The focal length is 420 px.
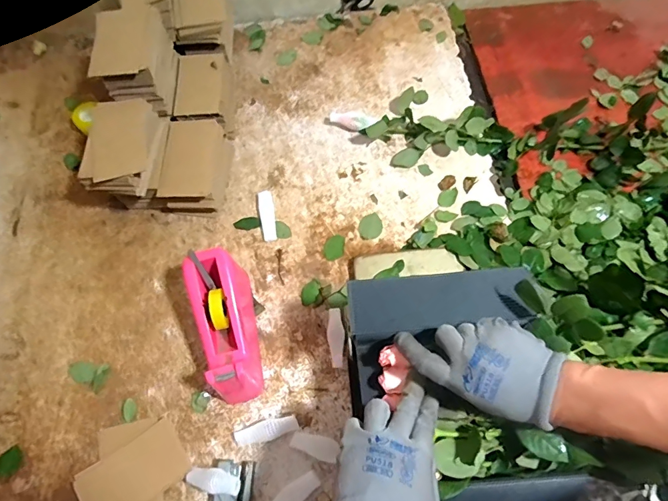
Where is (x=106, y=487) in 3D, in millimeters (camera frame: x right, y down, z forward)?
(-298, 310, 541)

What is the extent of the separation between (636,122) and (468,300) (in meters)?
0.516

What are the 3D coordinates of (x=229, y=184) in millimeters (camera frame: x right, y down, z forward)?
(-188, -119, 746)

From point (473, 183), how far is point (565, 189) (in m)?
0.153

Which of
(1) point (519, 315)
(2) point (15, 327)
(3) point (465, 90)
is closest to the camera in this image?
(1) point (519, 315)

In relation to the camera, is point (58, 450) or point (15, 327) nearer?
point (58, 450)

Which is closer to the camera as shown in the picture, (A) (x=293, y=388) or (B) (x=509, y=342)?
(B) (x=509, y=342)

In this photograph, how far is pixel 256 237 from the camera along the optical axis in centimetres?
70.4

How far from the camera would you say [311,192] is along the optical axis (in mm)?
738

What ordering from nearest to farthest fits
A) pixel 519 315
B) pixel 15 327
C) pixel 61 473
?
pixel 519 315 < pixel 61 473 < pixel 15 327

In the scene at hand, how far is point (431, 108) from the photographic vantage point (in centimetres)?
81.1

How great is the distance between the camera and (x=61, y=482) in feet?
1.815

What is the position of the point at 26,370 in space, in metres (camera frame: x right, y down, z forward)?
(-0.458, 0.179, 0.613)

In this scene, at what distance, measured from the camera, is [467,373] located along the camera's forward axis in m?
0.394

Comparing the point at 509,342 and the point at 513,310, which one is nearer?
the point at 509,342

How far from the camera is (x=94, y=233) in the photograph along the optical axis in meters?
0.710

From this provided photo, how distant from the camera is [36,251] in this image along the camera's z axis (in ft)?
2.310

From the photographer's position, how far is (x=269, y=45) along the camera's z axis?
2.875 ft

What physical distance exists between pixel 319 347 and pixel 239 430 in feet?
0.521

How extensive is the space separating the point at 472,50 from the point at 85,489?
1005mm

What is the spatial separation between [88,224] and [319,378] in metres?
0.479

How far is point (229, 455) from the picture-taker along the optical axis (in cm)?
57.1

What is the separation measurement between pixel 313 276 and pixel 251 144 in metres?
0.290
